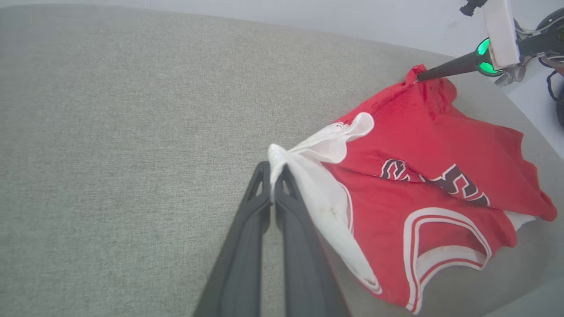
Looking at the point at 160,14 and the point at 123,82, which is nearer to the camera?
the point at 123,82

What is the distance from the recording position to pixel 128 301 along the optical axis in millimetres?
155

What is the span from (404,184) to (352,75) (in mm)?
197

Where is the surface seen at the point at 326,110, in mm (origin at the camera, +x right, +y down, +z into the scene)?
(60, -55, 294)

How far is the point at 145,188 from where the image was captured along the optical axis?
0.634 feet

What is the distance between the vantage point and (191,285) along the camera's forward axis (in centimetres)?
16.9

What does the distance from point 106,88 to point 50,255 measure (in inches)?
6.84

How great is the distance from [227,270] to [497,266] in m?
0.373

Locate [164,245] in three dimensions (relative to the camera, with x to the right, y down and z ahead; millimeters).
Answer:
(-97, 79, 176)

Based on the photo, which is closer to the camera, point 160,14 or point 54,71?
point 54,71

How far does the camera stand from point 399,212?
0.236 meters

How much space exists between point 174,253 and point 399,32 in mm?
834

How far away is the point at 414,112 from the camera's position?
1.015 ft

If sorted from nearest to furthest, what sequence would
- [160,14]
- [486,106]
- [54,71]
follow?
[54,71], [160,14], [486,106]

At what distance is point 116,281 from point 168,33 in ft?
1.055

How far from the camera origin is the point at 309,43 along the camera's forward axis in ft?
1.276

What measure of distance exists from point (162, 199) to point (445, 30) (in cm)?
94.7

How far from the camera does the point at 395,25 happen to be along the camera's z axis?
665 mm

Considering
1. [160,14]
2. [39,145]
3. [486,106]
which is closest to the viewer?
[39,145]

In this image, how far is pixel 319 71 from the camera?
1.124 feet

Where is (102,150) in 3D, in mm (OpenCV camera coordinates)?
(-171, 0, 201)

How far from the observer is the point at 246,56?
32.3cm
